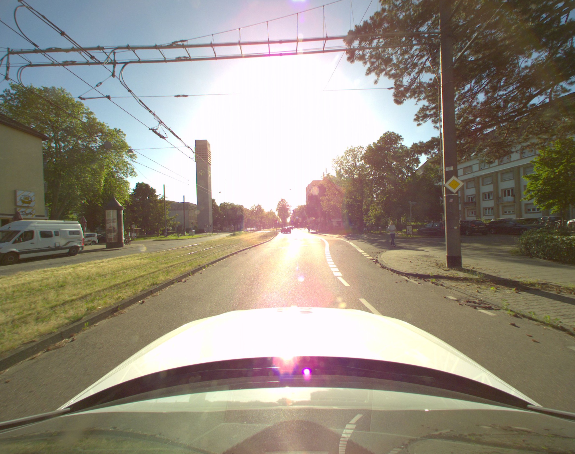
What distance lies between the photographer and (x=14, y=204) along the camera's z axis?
21627 mm

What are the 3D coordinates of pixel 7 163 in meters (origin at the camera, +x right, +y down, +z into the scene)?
(-27.97, -6.07, 21.22)

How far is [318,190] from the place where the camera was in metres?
61.3

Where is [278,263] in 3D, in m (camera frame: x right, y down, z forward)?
(-0.53, 1.56, 9.02)

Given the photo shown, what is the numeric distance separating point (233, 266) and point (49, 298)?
16.2ft

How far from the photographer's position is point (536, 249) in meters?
7.51

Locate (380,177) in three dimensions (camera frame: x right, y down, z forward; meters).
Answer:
(13.05, -6.98, 31.42)

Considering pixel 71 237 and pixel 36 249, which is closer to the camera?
pixel 36 249

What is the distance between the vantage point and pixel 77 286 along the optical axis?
5.48m

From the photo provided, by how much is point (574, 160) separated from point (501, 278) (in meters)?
29.3

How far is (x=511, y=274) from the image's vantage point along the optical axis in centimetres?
582

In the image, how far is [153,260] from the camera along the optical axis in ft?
32.9

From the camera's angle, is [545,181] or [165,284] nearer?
[165,284]

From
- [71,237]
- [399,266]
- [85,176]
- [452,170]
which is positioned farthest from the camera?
[452,170]

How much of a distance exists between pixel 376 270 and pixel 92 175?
128 feet

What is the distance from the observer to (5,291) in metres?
5.15

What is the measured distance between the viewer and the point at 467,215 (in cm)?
4857

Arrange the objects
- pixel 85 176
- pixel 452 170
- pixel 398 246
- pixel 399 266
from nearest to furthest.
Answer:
pixel 399 266 → pixel 398 246 → pixel 85 176 → pixel 452 170

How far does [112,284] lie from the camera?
547cm

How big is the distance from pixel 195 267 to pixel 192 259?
95.6 inches

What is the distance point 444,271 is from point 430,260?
183 centimetres

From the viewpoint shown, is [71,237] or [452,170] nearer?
[71,237]

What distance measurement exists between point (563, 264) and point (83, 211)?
6998cm
